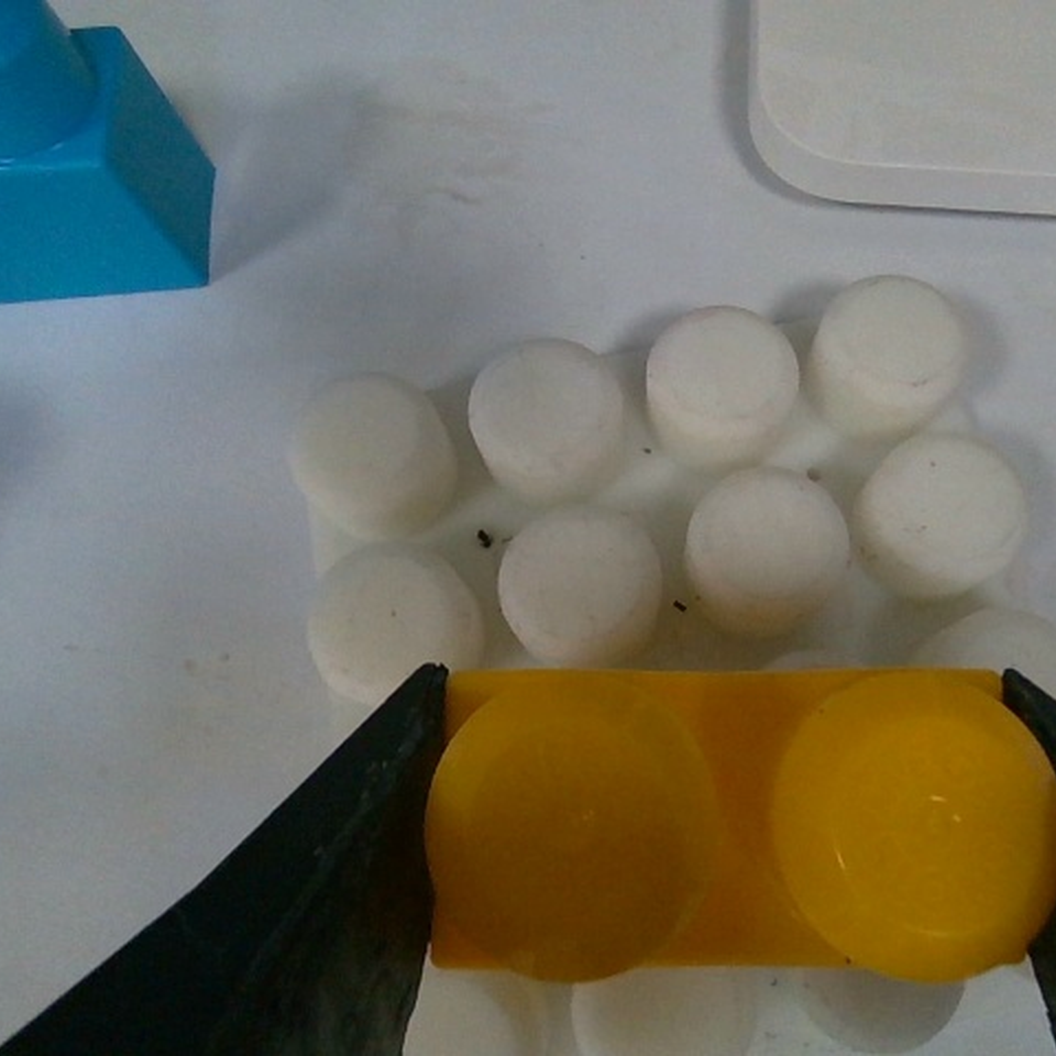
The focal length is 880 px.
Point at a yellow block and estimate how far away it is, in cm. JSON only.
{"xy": [625, 819], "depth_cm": 7.4}
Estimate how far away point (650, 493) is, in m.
0.16
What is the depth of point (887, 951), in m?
0.07
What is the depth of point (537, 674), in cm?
8.7
